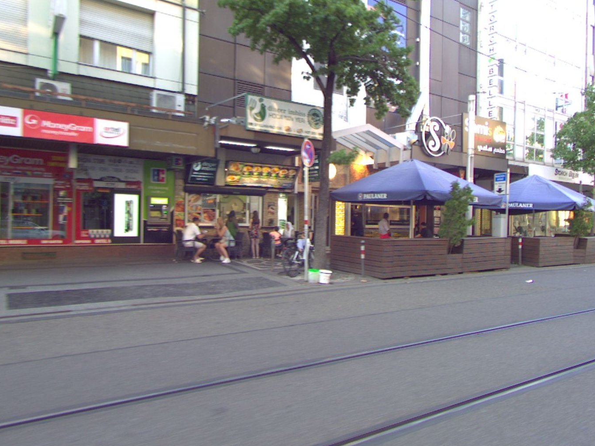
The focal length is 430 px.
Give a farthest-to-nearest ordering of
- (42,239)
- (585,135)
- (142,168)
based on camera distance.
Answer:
1. (585,135)
2. (142,168)
3. (42,239)

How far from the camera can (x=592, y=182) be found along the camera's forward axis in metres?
24.2

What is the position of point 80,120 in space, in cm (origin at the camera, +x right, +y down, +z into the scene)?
(-487, -220, 932)

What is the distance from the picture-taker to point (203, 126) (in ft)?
36.6

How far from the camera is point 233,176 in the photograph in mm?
14182

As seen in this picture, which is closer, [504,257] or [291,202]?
[504,257]

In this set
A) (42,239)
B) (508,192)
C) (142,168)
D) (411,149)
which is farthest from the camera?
(508,192)

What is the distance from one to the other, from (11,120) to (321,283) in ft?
24.6

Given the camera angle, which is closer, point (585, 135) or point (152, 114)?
point (152, 114)

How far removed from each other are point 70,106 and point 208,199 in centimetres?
569

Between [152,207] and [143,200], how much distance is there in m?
0.43

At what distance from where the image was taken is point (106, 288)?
8.17 meters

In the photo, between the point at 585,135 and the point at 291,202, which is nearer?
the point at 291,202

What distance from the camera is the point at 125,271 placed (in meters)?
10.1

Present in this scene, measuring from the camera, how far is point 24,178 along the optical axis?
10873 mm

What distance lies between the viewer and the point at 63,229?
11.4m

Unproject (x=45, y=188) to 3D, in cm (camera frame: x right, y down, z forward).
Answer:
(-701, -93, 1148)

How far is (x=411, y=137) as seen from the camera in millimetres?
17809

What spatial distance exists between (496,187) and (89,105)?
13.4 meters

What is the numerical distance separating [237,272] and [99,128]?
4.62m

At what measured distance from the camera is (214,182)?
548 inches

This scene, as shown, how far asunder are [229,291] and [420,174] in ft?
23.7

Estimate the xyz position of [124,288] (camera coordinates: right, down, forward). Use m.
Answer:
(-3.44, 1.26, 8.38)
